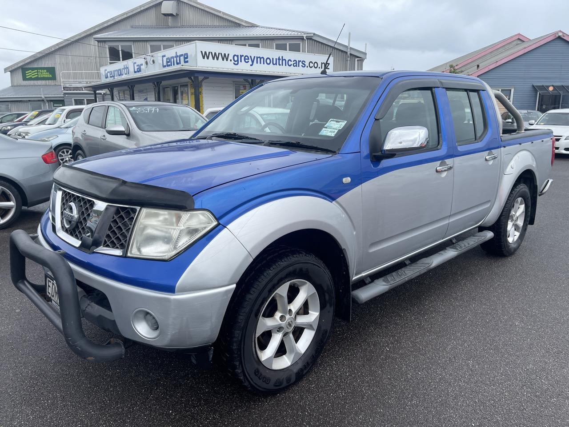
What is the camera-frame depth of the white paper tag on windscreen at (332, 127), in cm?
290.2
